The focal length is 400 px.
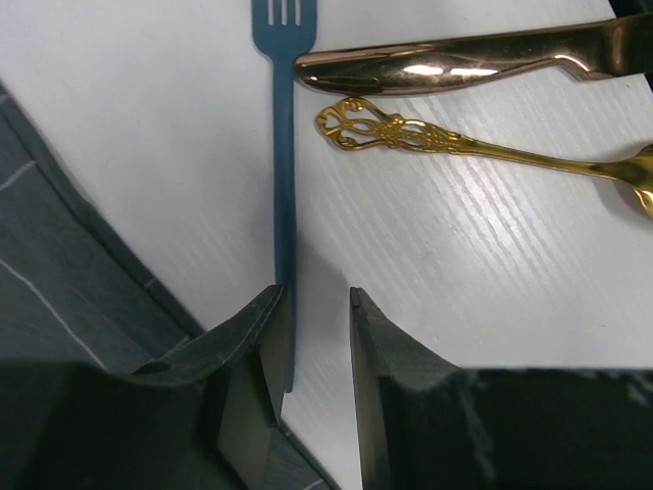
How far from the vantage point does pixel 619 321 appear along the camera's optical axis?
0.541ft

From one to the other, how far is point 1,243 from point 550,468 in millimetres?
193

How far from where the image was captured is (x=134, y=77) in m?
0.143

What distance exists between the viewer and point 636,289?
6.37 inches

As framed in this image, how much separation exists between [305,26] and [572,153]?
0.109 meters

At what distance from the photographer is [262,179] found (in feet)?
0.496

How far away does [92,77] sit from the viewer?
14.3cm

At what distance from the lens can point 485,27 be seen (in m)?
0.140

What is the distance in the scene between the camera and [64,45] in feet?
0.462

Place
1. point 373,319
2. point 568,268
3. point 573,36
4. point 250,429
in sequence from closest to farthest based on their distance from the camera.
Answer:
1. point 250,429
2. point 373,319
3. point 573,36
4. point 568,268

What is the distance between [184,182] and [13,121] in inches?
2.55

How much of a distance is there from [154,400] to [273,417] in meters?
0.073

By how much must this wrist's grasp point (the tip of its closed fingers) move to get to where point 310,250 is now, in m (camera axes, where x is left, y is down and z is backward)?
(0.003, -0.016, -0.008)

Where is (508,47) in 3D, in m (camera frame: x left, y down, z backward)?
(-0.062, -0.071, -0.139)

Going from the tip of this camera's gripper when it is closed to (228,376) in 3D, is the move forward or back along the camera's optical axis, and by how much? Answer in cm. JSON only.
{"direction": "back", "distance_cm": 8.3}

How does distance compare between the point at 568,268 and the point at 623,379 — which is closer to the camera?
the point at 623,379

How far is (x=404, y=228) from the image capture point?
0.156 metres

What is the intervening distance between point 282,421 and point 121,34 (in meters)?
0.164

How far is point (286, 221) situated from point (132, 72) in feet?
0.252

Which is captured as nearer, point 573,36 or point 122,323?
point 573,36

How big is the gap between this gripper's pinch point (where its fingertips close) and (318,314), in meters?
0.017

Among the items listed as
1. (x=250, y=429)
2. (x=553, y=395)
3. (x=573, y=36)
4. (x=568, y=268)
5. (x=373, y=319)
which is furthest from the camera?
(x=568, y=268)

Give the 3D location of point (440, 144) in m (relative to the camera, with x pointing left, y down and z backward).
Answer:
(-0.040, -0.038, -0.146)

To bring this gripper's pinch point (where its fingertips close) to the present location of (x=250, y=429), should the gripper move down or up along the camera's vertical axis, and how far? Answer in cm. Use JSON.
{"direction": "down", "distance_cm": 2.1}

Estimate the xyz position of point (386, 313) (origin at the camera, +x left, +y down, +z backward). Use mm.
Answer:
(-23, 27, -163)

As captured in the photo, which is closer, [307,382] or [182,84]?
[182,84]

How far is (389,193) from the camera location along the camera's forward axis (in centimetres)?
15.3
